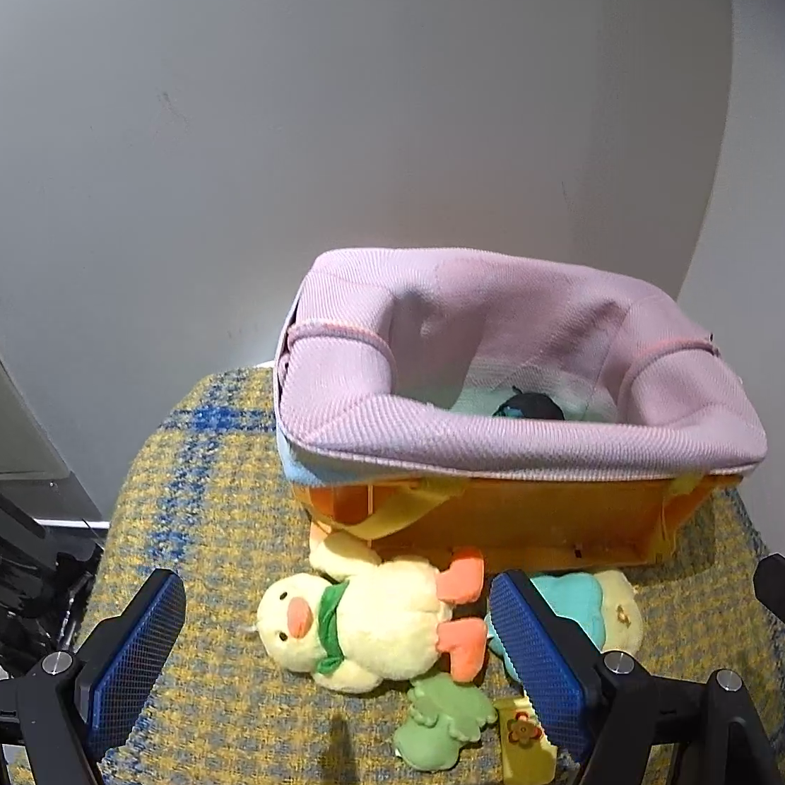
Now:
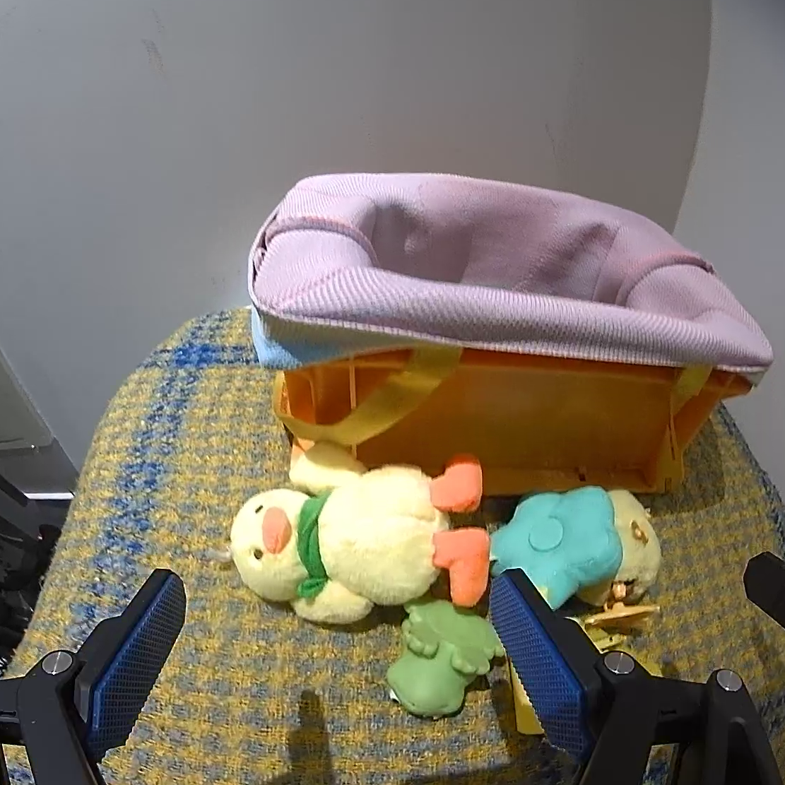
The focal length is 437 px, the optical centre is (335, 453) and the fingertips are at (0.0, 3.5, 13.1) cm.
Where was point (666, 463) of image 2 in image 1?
[657, 542]
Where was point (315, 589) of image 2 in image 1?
[333, 666]
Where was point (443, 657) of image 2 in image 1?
[441, 726]
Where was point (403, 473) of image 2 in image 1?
[413, 567]
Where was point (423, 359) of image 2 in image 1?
[435, 483]
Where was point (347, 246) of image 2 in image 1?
[367, 359]
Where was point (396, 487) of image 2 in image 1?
[406, 583]
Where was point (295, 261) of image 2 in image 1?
[318, 379]
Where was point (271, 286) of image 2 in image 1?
[297, 412]
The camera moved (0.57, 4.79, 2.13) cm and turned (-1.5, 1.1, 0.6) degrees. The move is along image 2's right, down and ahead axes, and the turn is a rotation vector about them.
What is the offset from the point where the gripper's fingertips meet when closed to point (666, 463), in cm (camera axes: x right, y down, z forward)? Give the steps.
Match in image 1: (657, 542)
Lens distortion: too large to triangulate
Estimated depth ~ 22.8 cm
Right of the camera ~ 22.0 cm
Down from the camera ~ 0.6 cm
From the fingertips = (right, down, depth) - fingertips = (22.0, 0.6, 22.8) - (0.0, 3.5, 13.1) = (22.0, -2.9, 9.7) cm
If I closed now, would that point be between the fingertips? no
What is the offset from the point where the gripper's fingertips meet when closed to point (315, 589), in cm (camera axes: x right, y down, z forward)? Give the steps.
Match in image 1: (333, 666)
Lens distortion: too large to triangulate
Estimated depth ~ 21.3 cm
Right of the camera ~ -1.0 cm
Down from the camera ~ 6.9 cm
From the fingertips = (right, down, depth) - fingertips = (-1.0, 6.9, 21.3) - (0.0, 3.5, 13.1) = (-1.0, 3.4, 8.2) cm
If I closed now, would that point be between the fingertips? no
